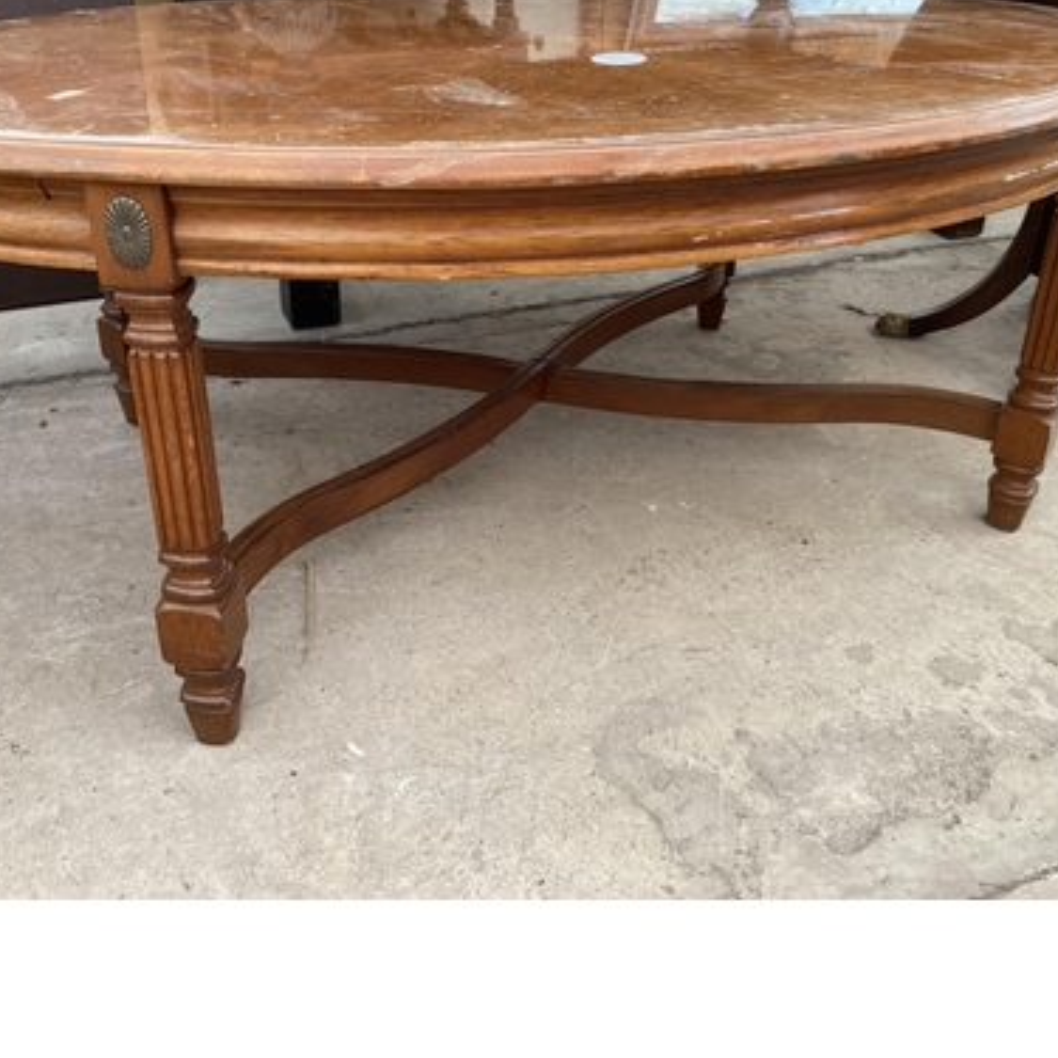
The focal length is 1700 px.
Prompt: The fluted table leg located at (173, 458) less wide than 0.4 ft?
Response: Yes.

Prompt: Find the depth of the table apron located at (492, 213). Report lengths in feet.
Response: 4.0 ft.

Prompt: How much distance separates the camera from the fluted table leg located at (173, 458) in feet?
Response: 4.3 ft.

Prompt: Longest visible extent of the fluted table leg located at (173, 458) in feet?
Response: 1.4 ft.

